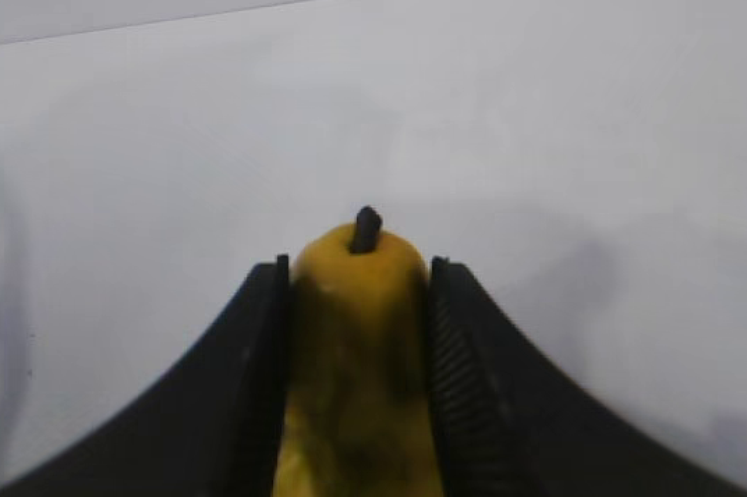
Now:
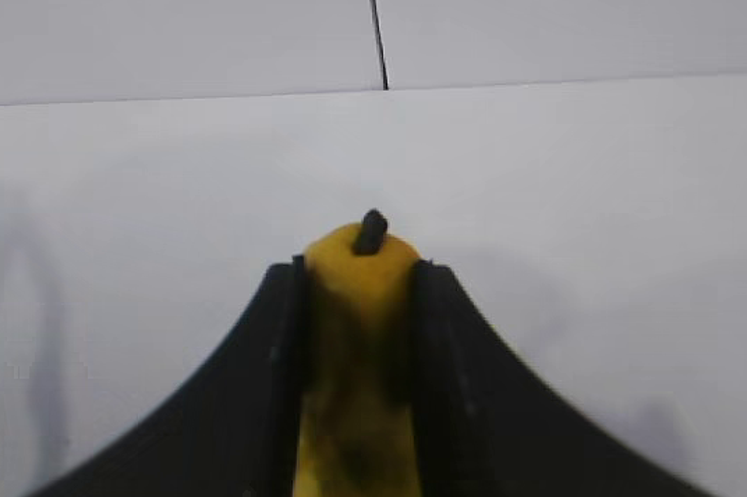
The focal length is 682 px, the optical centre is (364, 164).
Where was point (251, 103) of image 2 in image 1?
[224, 23]
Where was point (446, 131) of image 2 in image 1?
[434, 28]
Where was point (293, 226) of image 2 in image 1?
[270, 137]
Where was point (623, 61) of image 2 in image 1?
out of view
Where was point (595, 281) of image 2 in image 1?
[604, 161]
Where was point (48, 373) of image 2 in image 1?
[10, 306]
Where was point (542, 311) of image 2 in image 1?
[546, 196]
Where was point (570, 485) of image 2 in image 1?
on the gripper
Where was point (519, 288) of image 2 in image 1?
[519, 176]
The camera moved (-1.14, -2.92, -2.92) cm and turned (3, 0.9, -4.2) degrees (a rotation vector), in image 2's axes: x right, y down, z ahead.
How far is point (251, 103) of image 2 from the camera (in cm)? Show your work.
Match in image 1: (224, 23)
Lens distortion: small
Corrected for the turn = (224, 23) rotated by (-3, -0.9, 4.2) degrees = (224, 49)
Shift in y = 49 - 103 = -54 px
Pixels from centre = 49 - 164 = -115 px
Depth = (focal length · move down - pixels from centre · move ahead) / shift = (682 · (-2.92) - (-115) · (-2.92)) / (-54) = (-1991.44 - 335.8) / (-54) = -2327.24 / (-54) = 43.1 cm
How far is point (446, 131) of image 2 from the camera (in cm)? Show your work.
Match in image 1: (434, 28)
Lens distortion: small
Corrected for the turn = (434, 28) rotated by (-3, -0.9, 4.2) degrees = (431, 70)
Shift in y = 70 - 131 = -61 px
Pixels from centre = 70 - 164 = -94 px
Depth = (focal length · move down - pixels from centre · move ahead) / shift = (682 · (-2.92) - (-94) · (-2.92)) / (-61) = (-1991.44 - 274.48) / (-61) = -2265.92 / (-61) = 37.1 cm
